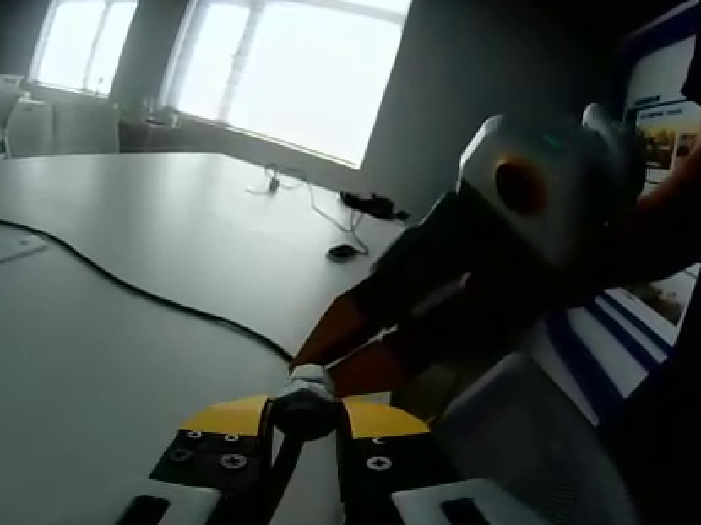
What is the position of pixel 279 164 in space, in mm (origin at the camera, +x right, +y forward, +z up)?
(-509, 2496, 713)

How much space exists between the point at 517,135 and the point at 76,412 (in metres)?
0.380

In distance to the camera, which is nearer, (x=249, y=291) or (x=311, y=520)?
(x=311, y=520)

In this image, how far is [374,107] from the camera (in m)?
2.298

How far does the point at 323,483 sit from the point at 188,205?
827mm

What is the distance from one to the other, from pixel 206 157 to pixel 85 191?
114.6cm

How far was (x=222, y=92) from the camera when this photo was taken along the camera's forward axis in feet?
8.217

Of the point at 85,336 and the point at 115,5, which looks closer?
the point at 85,336

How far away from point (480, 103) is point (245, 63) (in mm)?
1787

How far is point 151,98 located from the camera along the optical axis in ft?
8.493

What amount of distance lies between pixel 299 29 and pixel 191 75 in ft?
3.397

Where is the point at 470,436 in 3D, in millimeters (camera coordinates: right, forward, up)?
(125, 317, -175)

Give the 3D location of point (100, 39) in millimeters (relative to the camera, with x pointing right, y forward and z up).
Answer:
(-2649, 2605, 2427)

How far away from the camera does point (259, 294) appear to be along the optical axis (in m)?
0.587

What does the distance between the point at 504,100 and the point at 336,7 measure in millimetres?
1374

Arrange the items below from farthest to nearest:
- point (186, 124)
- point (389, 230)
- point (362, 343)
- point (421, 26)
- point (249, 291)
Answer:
1. point (186, 124)
2. point (421, 26)
3. point (389, 230)
4. point (249, 291)
5. point (362, 343)

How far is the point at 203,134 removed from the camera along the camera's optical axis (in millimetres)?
2577

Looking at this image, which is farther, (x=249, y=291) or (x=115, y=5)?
(x=115, y=5)

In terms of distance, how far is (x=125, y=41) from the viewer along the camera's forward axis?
2499 millimetres

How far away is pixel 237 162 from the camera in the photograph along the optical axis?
1.880 metres

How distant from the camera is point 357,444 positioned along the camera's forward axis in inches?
3.42

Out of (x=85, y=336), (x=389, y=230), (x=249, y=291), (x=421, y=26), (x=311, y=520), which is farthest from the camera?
(x=421, y=26)

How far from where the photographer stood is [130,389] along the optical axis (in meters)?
0.292
